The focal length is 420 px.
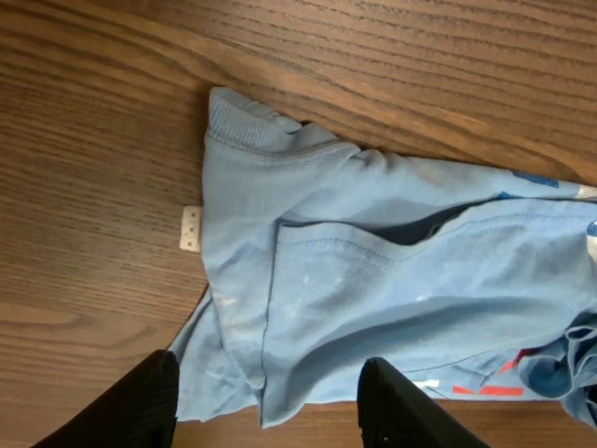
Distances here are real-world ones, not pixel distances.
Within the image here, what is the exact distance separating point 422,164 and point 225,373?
16.8 cm

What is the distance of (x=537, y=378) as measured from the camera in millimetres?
298

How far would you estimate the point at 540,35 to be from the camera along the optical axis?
0.196m

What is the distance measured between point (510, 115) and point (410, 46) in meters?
0.066

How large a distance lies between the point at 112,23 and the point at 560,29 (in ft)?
0.650

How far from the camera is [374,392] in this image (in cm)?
8.4

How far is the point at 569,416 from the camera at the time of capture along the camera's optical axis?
14.04 inches

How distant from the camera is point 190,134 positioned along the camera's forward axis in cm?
18.9

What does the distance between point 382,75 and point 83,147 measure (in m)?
0.140

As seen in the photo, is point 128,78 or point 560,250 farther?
point 560,250

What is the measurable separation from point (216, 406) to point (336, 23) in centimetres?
23.4

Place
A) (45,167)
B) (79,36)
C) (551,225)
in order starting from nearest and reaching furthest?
1. (79,36)
2. (45,167)
3. (551,225)

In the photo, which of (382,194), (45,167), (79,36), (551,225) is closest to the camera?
(79,36)

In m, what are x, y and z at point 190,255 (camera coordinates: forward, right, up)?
(0.220, -0.058, -0.017)

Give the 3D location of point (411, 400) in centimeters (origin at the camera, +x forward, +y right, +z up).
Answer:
(7.1, 1.9, -3.0)

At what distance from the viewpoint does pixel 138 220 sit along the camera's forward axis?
20.5 centimetres

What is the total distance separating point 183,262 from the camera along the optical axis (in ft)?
0.725

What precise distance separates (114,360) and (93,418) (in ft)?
0.690

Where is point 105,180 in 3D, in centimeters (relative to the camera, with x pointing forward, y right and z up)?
(19.2, -9.3, 2.1)

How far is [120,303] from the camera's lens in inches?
8.93

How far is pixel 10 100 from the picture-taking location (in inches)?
6.61

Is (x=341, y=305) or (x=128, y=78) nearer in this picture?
(x=128, y=78)

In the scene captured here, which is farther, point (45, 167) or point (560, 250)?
point (560, 250)
